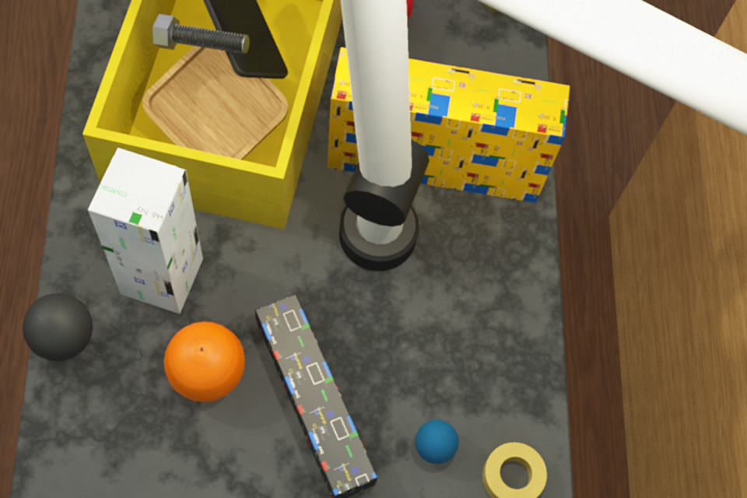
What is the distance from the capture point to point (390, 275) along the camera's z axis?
121.1 centimetres

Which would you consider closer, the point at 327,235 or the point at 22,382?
the point at 327,235

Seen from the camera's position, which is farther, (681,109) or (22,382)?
(22,382)

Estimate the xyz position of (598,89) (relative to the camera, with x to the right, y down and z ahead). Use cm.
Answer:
(41.0, -29.0, 210.1)

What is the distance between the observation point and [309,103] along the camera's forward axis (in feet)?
3.914

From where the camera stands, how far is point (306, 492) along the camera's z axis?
3.661ft

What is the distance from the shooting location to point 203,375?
42.82 inches

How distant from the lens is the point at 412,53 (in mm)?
1321

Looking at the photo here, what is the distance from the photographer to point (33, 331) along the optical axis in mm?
1102

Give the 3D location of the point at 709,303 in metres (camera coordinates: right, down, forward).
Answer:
(0.431, 0.069, 1.479)

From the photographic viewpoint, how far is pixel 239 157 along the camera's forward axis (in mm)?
1214

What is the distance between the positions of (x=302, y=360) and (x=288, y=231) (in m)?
0.159

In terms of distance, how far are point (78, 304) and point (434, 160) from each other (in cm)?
38.8

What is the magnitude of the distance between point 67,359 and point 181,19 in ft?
1.387

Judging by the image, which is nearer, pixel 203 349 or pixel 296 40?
pixel 203 349

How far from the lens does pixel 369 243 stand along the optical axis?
1186 millimetres

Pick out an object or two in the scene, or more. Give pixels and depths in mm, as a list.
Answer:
- bolt [195,36]: 1178 mm
- box [468,128]: 1131 mm

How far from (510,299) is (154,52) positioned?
1.569 feet
